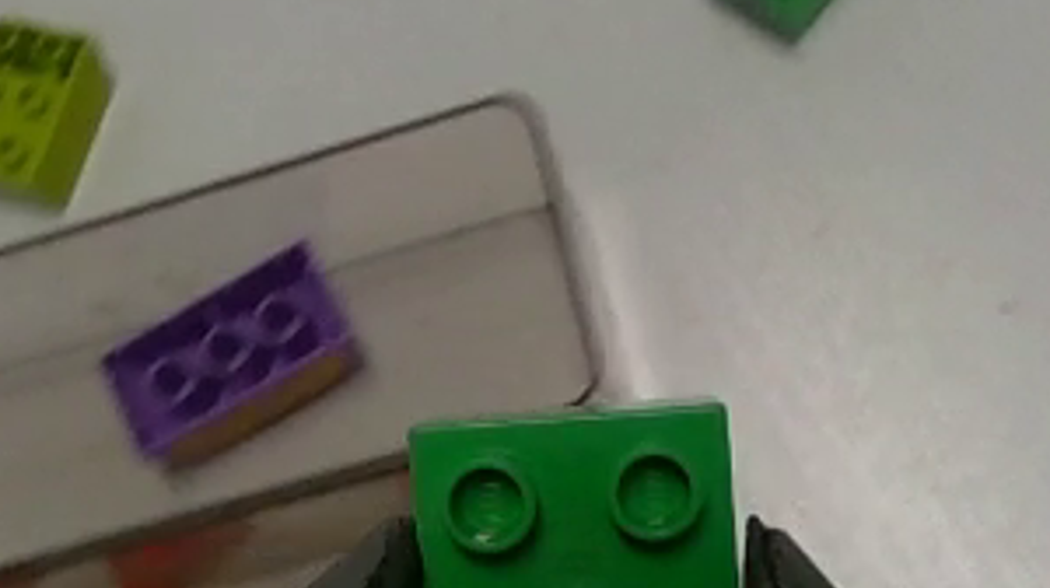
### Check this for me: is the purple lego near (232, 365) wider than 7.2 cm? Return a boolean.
false

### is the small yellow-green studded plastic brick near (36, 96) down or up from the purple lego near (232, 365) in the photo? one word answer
up

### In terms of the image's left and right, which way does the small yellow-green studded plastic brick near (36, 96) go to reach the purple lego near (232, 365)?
right

